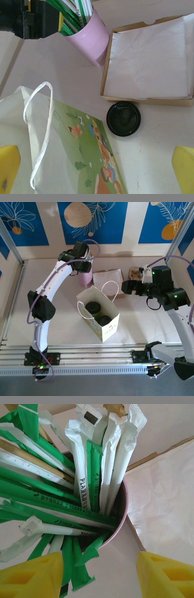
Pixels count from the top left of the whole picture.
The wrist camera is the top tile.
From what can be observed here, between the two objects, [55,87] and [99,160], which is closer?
[99,160]

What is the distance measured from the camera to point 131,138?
398 mm

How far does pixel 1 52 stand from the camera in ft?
2.551

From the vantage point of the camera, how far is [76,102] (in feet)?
1.681

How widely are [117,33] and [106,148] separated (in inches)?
12.77

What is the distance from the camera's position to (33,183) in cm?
16.0

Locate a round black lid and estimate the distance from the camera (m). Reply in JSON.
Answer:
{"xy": [123, 118], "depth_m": 0.414}

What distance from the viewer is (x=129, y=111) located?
0.409 metres

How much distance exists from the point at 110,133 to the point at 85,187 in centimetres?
20.0

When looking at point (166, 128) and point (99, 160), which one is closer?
point (99, 160)

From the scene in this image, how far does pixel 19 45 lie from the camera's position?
0.840 metres

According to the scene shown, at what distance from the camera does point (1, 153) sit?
0.078 m

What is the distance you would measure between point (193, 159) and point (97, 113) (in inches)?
15.37

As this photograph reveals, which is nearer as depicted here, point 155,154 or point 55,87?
point 155,154

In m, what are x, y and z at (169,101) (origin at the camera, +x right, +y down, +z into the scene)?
(0.160, 0.009, 0.351)

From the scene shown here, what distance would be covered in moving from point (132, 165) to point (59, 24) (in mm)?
350

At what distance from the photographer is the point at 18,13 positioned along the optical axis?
25.8 centimetres

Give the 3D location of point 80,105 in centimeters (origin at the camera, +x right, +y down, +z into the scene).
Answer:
(-5.2, 2.7, 50.0)
